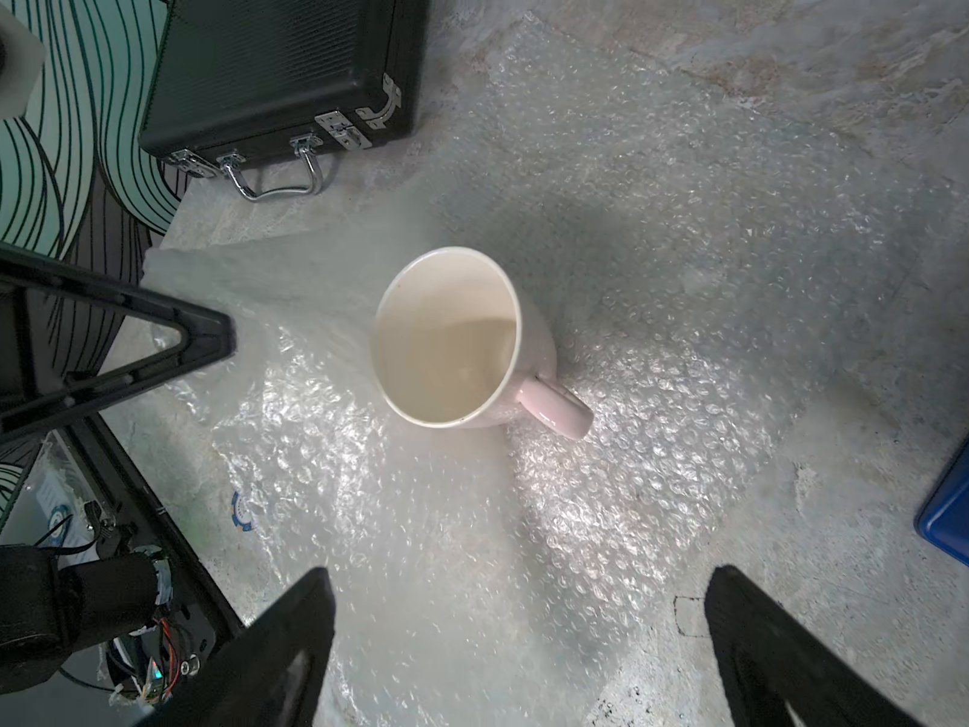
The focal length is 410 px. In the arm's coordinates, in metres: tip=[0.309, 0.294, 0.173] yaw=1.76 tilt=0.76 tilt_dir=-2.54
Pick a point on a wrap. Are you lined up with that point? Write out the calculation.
Wrap: at (646, 315)
Going straight down, the gripper lands at: (616, 510)
Gap right in the image: about 0.025 m
Gap up in the image: about 0.112 m
Image right, in the arm's axes = (cos(yaw), sin(yaw)) = (cos(1.76), sin(1.76)) = (-0.188, 0.982)
Image up, in the arm's axes = (-sin(yaw), cos(yaw)) = (-0.982, -0.188)
Move = gap right * image right + gap up * image up = 0.025 * (-0.188, 0.982) + 0.112 * (-0.982, -0.188) = (-0.115, 0.003) m
Goal = tip + move = (0.309, 0.294) + (-0.115, 0.003) = (0.194, 0.297) m
Length of the move = sqrt((-0.115)^2 + 0.003^2) = 0.115 m
Lined up (within 0.02 m)? 0.115 >= 0.02, so no
